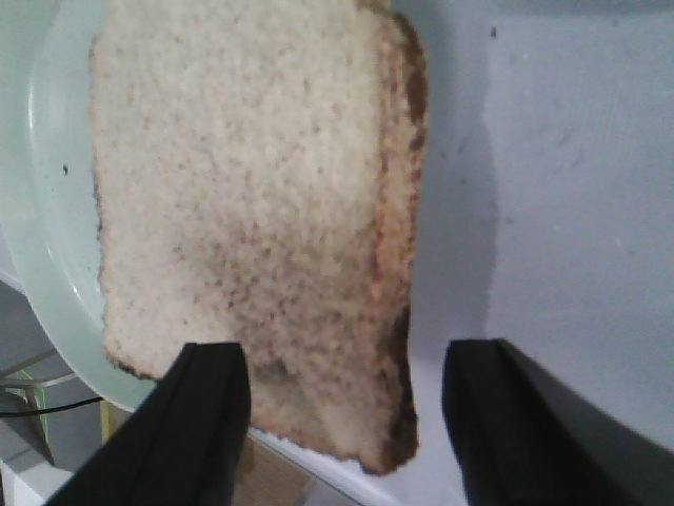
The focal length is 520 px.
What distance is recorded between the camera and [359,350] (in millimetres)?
117

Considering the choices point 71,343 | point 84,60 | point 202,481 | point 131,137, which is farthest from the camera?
point 71,343

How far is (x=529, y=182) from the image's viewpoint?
12.4 centimetres

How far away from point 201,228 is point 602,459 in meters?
0.10

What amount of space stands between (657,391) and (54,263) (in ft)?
0.83

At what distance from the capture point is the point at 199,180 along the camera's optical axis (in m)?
0.14

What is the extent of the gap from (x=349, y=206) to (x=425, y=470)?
0.287ft

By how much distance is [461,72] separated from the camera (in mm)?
130

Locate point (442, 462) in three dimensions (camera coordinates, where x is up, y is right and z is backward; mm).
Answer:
(-63, 31, -149)

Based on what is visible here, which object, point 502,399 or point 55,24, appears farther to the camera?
point 55,24

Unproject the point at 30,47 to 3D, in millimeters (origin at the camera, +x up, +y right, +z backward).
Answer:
(87, -137, -236)

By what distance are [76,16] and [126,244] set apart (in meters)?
0.12

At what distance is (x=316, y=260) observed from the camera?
0.395 ft

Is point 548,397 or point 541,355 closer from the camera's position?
point 548,397

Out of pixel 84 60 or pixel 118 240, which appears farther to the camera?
pixel 84 60

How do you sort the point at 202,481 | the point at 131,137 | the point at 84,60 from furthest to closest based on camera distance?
the point at 84,60 → the point at 131,137 → the point at 202,481

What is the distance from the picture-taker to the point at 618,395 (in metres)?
0.12

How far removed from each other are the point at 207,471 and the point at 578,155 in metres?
0.10

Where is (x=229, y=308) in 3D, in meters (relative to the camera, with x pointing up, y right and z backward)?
(-0.018, -0.028, -0.138)

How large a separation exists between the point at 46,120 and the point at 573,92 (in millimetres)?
229

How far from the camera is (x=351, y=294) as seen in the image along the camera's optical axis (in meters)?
0.12

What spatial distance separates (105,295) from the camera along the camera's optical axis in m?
0.17

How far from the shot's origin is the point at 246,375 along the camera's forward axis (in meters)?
0.12
